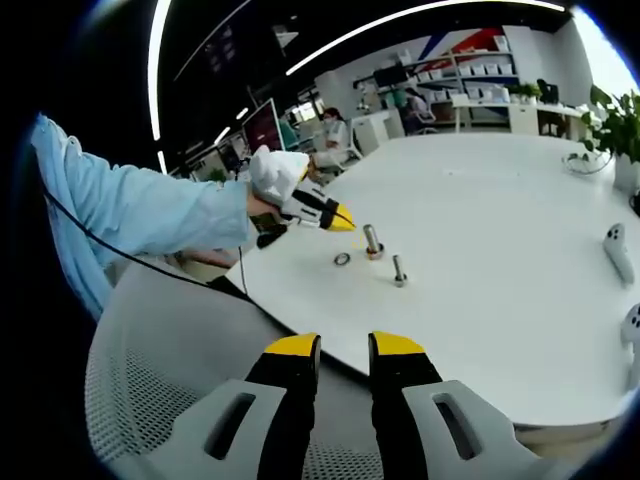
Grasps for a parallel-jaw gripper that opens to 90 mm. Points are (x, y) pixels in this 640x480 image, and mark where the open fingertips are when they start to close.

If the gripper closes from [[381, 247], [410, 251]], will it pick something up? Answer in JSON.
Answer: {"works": false, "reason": "misses"}

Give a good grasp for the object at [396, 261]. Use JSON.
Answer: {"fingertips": [[387, 275], [411, 266]]}

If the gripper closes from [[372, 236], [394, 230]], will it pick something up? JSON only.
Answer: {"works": false, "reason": "finger_hits_object"}

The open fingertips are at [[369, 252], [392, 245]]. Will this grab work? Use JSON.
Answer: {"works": false, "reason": "misses"}

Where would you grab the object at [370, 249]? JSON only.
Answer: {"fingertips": [[358, 243], [386, 237]]}

